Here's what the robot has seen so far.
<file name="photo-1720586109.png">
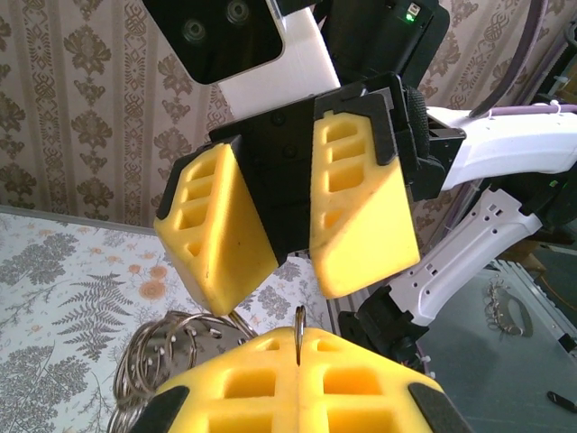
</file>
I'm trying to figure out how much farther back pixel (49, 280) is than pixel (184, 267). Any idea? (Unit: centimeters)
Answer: Just about 43.4 cm.
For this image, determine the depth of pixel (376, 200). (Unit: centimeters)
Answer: Approximately 9.0 cm.
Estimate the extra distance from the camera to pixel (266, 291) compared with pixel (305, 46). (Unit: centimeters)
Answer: 49.9 cm more distance.
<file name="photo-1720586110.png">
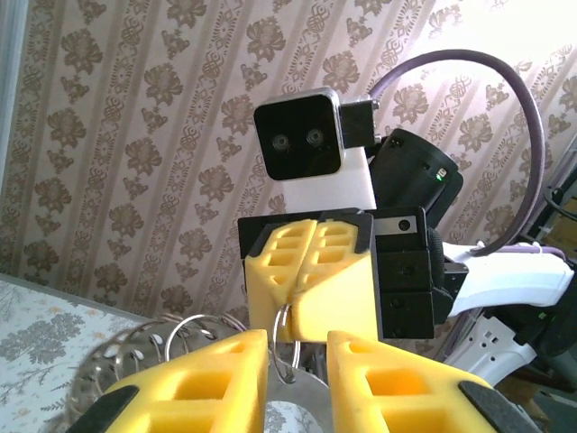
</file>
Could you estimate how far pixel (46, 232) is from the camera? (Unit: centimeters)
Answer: 69.0 cm from the camera.
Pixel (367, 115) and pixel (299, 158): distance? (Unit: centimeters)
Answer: About 4.1 cm apart.
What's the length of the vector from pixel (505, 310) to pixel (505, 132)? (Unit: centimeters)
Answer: approx 38.0 cm
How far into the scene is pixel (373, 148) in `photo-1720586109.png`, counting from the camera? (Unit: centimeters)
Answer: Maybe 10.4 cm.
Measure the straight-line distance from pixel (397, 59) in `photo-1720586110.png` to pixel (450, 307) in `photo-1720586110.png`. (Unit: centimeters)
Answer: 48.4 cm
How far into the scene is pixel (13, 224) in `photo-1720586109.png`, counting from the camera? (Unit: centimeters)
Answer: I'd estimate 60.4 cm.
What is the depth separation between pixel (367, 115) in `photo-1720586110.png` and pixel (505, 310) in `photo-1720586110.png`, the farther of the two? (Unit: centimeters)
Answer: My estimate is 26.5 cm.
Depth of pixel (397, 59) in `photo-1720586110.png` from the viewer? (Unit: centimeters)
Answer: Its depth is about 61.4 cm.
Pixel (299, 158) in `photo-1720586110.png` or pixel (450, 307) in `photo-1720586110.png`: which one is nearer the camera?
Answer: Pixel (299, 158) in `photo-1720586110.png` is closer.
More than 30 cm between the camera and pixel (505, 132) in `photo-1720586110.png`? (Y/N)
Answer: Y
